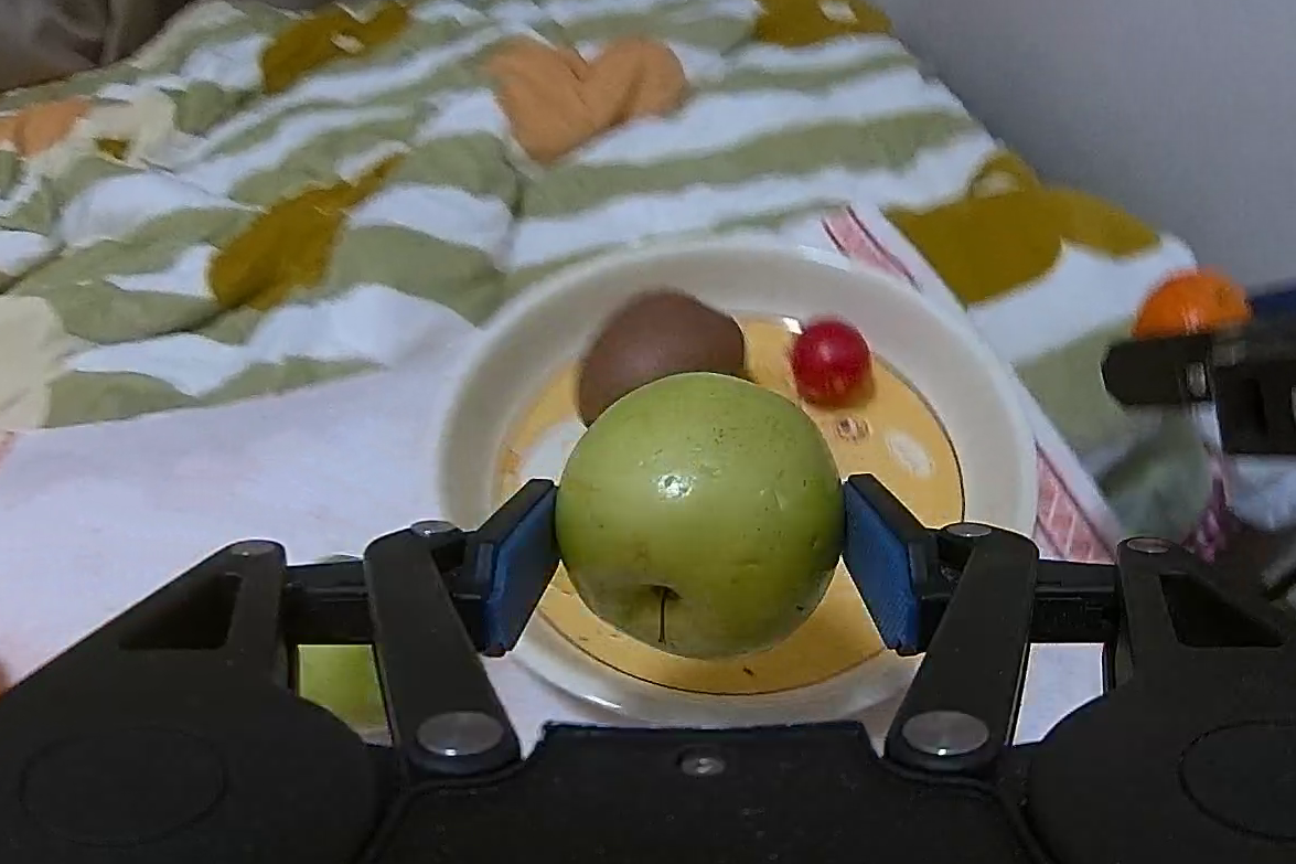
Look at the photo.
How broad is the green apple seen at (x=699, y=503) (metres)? The green apple seen at (x=699, y=503): about 0.048 m.
